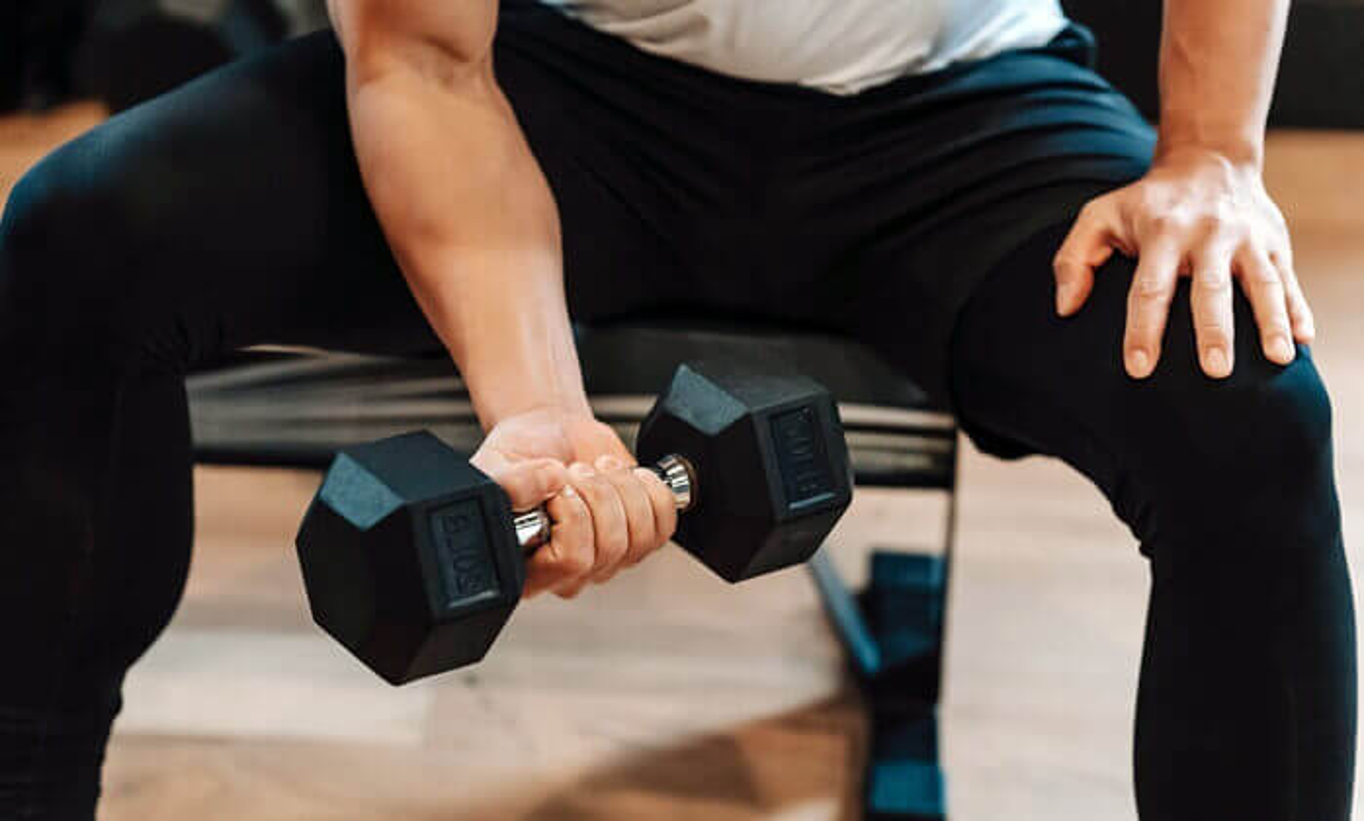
Input: Give me the depth of the dumbbell at pixel [471, 548]. Reply in plain English.
Output: 1.27 metres, roughly.
Input: Give me the depth of the spot at pixel [235, 219]. Reply in plain English.
Output: 1.50 metres, roughly.
Input: Give me the depth of the hexagonal dumbbell head at pixel [409, 558]. Reply in plain English.
Output: 1.27 metres, roughly.
Input: Give me the depth of the spot at pixel [845, 143]. Reply in plain English.
Output: 1.62 metres, roughly.
Input: Give me the depth of the spot at pixel [63, 212]. Reply in plain English.
Output: 1.46 metres, roughly.
Input: Give me the depth of the spot at pixel [1302, 475]. Reply in plain English.
Output: 1.37 metres, roughly.
Input: Could you work out the distance between the spot at pixel [63, 212] and the dumbbell at pixel [471, 548]? Reply in plain English.
Output: Somewhere around 0.38 metres.
